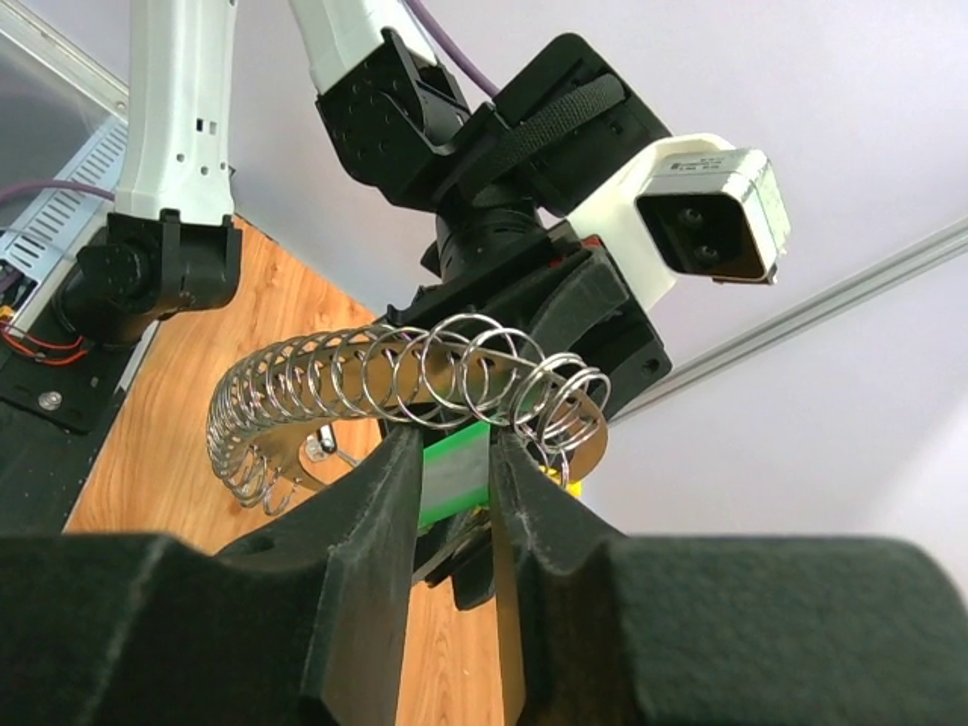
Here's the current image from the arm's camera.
What is the distance that the fingertips are from the green tag @ (456,462) in inches?
Around 0.4 inches, I'd say.
